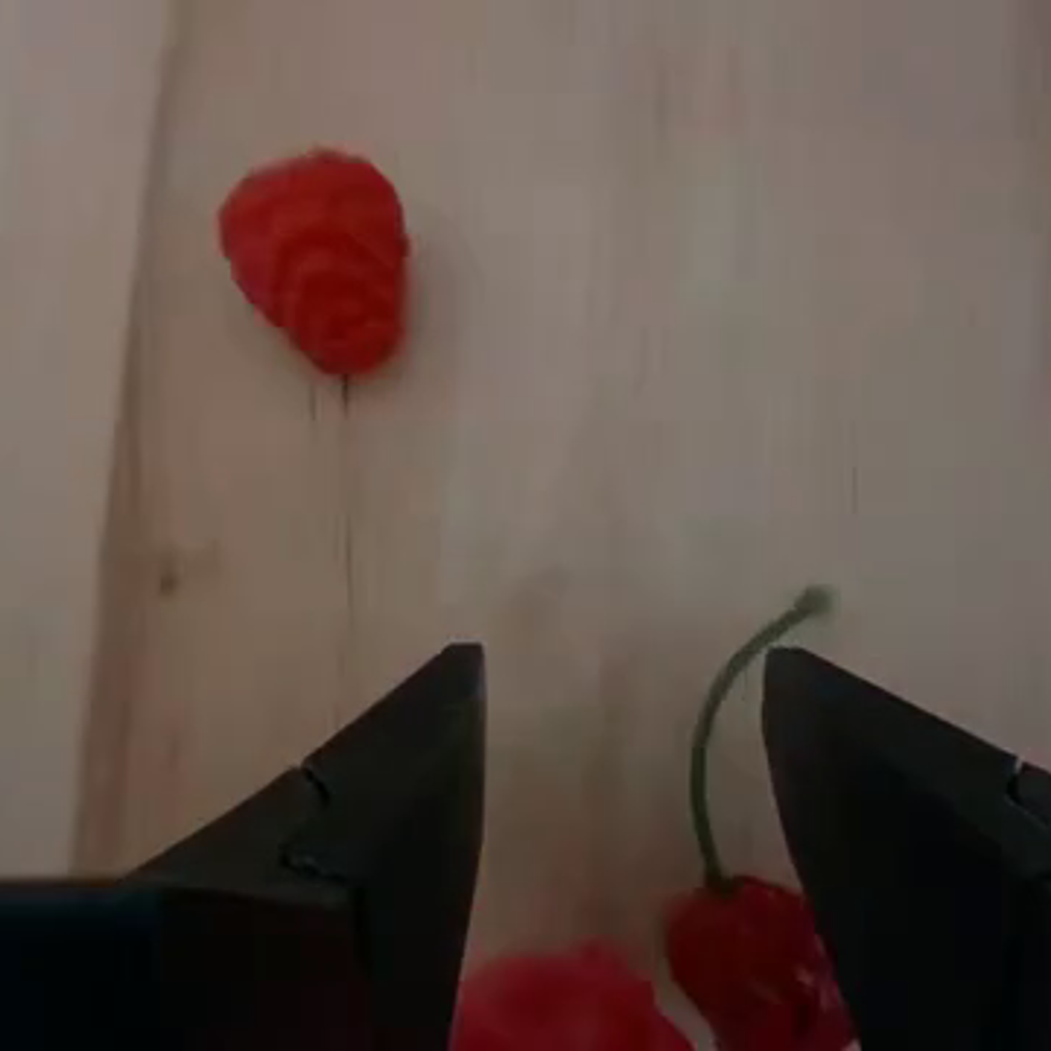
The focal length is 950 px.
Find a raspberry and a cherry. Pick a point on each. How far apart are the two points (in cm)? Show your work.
Raspberry: pixel (316, 258), depth ~ 11.8 cm
Cherry: pixel (754, 950), depth ~ 11.7 cm
Gap in the image plane ~ 10.2 cm
Depth gap = 11.8 - 11.7 = 0.1 cm
Total distance = sqrt(gap in the image plane**2 + depth gap**2) = sqrt(10.2**2 + 0.1**2) = 10.2 cm
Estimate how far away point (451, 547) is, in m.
0.13
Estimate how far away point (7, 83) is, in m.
0.14
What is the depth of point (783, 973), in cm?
11.6
